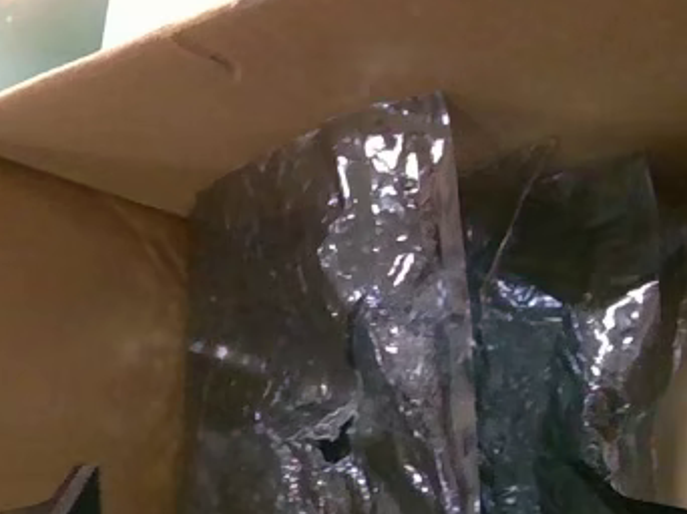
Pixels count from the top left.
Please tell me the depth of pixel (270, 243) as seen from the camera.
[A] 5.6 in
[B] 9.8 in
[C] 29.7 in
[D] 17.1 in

B

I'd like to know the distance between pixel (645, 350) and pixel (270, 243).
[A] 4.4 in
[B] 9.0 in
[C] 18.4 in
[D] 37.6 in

A

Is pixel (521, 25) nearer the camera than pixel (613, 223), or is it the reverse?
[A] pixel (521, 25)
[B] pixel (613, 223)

A

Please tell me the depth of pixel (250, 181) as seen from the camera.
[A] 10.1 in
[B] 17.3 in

A

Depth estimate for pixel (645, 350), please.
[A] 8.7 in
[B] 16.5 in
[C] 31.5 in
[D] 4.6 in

A

